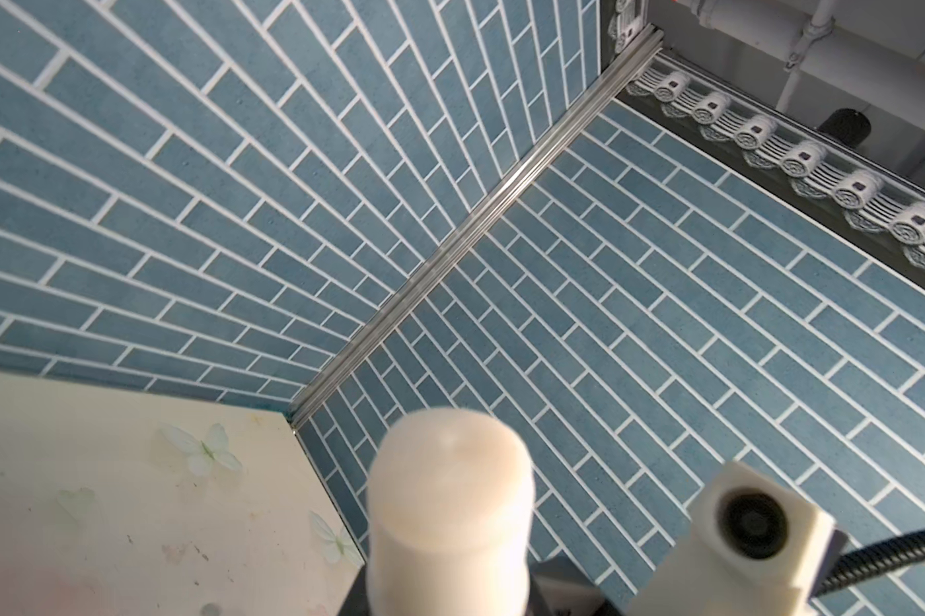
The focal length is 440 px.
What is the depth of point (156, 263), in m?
0.511
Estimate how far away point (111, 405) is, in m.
0.536
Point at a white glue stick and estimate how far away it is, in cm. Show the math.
Pixel: (437, 466)
Endpoints: (370, 545), (527, 546)
Size in the image = sqrt((527 - 370)**2 + (546 - 545)**2) = 157 px
Actual size ~ 2.1 cm
Distance from the camera = focal length * actual size / size in the image = 440 * 2.1 / 157 = 5.9 cm
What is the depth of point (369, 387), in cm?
85.2
